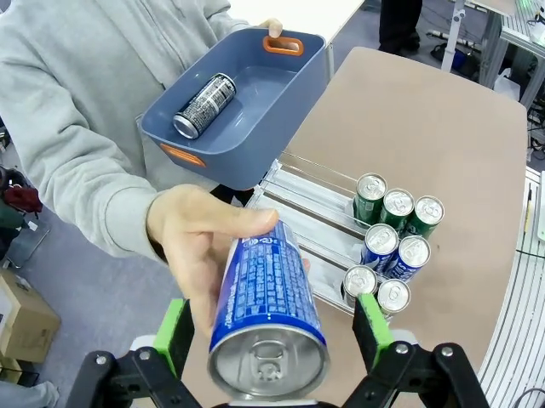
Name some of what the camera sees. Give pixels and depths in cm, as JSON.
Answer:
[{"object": "blue-and-white can", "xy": [266, 290], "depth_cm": 13.1}]

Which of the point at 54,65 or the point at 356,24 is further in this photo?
the point at 356,24

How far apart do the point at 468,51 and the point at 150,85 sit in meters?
2.774

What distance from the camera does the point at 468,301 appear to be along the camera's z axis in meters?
0.502

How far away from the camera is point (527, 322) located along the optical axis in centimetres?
54.5

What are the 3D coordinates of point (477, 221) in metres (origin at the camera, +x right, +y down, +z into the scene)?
(0.446, 0.032, 0.570)

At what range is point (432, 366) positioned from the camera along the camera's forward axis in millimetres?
87

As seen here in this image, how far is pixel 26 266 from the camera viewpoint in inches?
71.31

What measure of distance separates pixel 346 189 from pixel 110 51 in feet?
1.767

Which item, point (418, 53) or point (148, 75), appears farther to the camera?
point (418, 53)

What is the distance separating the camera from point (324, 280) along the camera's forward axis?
0.574 meters

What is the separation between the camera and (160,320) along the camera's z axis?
4.866 ft

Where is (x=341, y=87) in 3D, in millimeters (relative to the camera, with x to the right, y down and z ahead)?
(191, -339, 810)

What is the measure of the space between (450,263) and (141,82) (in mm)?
680

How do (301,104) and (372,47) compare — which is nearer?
(301,104)

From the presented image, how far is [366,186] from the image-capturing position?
0.500 m

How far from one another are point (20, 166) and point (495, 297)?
3716mm

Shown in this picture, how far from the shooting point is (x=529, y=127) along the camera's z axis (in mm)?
1427
